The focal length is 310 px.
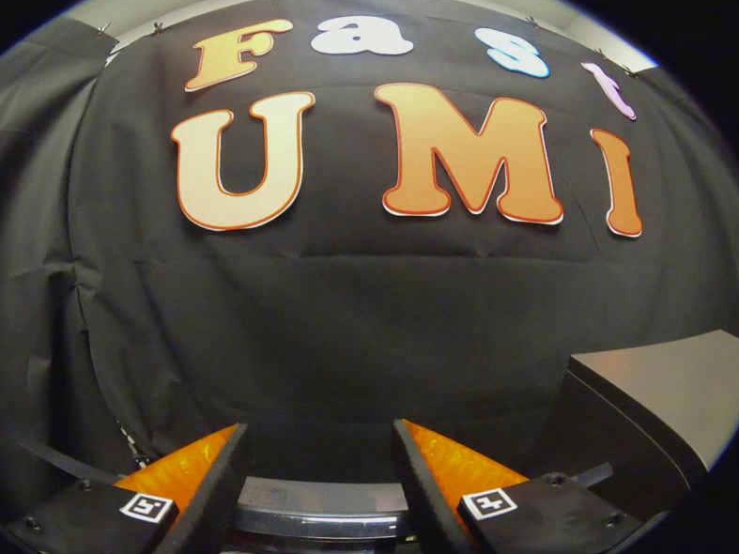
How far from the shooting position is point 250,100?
524mm

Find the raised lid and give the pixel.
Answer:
(663, 408)

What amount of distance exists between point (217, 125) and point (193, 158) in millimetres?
98

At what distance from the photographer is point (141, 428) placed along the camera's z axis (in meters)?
0.541

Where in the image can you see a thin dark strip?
(67, 463)

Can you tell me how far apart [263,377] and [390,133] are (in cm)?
62.3

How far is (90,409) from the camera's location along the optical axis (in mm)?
442

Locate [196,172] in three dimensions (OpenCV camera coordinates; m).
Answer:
(-0.349, -0.265, 0.540)

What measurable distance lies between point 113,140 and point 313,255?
0.649m

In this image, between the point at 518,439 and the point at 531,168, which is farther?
the point at 518,439

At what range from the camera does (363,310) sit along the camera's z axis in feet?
1.874

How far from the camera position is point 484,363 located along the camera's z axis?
580mm

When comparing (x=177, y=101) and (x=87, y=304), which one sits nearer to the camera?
(x=87, y=304)

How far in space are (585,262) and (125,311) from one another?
105.2 cm

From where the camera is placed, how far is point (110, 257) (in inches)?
20.49

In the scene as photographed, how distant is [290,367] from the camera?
589 mm

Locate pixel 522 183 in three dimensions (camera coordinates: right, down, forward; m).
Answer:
(0.311, -0.219, 0.538)

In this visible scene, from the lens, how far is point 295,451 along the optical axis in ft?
2.003
